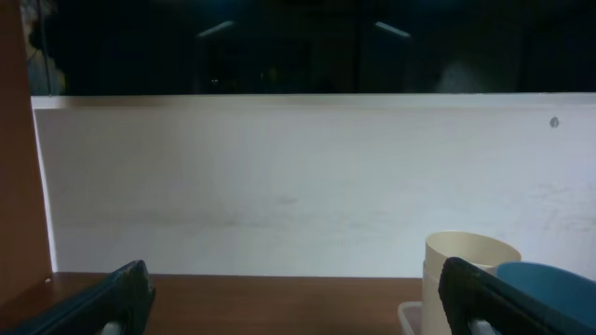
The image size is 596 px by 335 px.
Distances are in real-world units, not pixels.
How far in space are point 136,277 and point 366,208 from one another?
0.58 meters

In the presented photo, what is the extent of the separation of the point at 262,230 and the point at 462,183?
16.77 inches

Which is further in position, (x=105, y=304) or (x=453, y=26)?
(x=453, y=26)

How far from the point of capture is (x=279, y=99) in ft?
1.97

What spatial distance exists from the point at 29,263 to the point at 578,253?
1137mm

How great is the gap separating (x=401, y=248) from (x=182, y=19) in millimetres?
668

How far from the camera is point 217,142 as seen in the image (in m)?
0.62

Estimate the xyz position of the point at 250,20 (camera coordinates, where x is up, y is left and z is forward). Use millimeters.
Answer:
(306, 99, 621)

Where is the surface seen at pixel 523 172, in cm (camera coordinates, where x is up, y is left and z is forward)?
(-0.9, -45.7, 60.7)

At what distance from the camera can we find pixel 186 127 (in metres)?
0.61

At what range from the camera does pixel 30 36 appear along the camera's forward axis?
63.3 centimetres

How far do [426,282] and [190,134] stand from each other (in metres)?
0.50

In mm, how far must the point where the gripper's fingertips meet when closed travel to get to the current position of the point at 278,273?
600

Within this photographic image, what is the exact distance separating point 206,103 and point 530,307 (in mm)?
611

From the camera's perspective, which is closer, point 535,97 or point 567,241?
point 535,97

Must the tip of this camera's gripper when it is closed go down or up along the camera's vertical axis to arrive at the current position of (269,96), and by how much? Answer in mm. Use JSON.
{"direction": "up", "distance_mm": 176}

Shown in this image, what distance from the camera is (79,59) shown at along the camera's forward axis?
2.110 feet

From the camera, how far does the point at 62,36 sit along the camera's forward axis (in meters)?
0.64

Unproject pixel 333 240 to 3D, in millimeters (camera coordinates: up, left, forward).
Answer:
(-154, -75, 645)

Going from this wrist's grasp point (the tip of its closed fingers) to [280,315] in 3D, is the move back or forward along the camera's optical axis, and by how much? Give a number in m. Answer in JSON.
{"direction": "forward", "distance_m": 0.428}

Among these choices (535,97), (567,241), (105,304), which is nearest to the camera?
(105,304)

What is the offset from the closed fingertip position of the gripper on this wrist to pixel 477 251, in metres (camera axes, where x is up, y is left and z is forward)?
(-0.064, -0.210, 0.257)

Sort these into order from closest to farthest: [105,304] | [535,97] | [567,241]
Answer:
[105,304], [535,97], [567,241]

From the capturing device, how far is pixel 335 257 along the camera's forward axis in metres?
0.65

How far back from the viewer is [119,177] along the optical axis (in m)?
0.64

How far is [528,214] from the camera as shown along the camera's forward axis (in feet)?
2.04

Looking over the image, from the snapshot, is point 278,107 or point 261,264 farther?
point 261,264
